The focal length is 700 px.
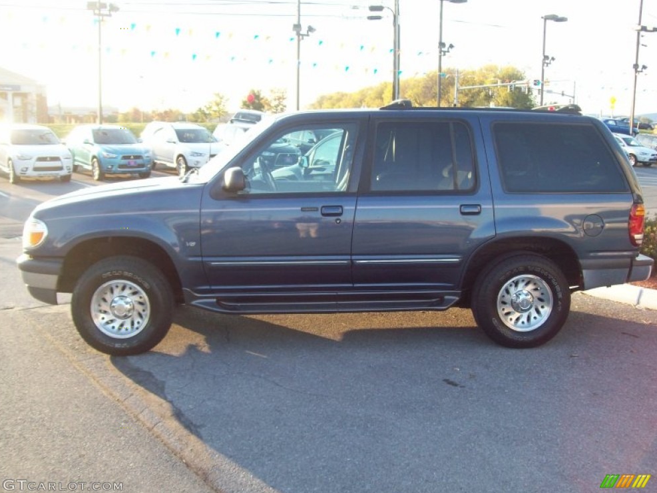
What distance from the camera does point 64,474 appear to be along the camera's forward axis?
3723 millimetres

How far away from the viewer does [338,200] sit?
5.58m

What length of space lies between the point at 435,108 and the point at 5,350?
4.09 meters

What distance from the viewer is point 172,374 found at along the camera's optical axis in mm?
5264

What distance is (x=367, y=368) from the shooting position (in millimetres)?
5378

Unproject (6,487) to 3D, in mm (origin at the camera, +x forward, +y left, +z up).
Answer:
(3608, 1658, -1242)

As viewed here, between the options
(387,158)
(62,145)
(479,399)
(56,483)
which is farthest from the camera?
(62,145)

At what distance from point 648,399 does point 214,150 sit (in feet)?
60.7

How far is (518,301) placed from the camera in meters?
5.89

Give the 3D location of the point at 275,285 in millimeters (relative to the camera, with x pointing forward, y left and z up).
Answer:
(5662, 425, -312)

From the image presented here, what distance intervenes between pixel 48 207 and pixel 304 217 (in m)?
2.06

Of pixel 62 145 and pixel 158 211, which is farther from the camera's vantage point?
pixel 62 145

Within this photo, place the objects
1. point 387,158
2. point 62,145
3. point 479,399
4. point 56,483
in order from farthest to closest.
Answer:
point 62,145 > point 387,158 > point 479,399 > point 56,483

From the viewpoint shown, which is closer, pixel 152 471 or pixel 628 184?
pixel 152 471

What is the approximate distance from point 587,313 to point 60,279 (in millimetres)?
4965

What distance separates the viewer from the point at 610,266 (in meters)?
5.87

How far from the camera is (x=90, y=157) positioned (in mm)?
21792

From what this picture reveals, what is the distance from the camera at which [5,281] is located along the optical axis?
845 centimetres

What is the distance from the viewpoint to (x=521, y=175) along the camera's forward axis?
584 centimetres

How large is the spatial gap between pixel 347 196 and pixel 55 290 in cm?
248

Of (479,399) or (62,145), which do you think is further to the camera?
(62,145)

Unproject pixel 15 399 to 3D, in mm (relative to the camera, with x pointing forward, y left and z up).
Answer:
(4720, 2109, -1032)

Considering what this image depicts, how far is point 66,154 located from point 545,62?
38542mm
